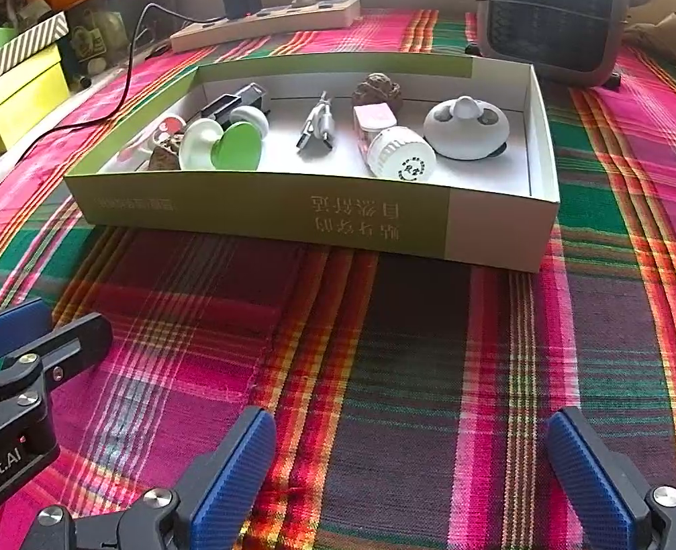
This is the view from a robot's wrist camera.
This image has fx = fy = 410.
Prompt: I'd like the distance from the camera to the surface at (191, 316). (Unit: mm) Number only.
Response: 158

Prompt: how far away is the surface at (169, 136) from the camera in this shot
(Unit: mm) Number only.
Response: 214

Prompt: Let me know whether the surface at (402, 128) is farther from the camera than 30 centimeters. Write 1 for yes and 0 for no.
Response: 0

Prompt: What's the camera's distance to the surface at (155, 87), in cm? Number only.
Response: 38.1

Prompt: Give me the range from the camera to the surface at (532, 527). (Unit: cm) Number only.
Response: 8.9

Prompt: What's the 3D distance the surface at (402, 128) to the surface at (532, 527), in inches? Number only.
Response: 6.4

